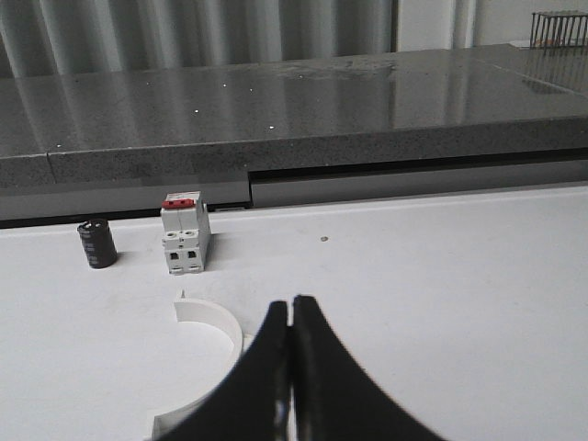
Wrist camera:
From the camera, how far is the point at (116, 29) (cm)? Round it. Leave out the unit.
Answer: 101
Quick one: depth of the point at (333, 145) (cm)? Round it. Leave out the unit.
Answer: 55
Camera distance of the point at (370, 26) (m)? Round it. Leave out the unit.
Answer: 1.05
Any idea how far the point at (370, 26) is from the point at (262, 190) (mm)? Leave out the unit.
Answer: 649
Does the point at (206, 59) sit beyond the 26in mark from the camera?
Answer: Yes.
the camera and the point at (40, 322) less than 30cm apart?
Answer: No.
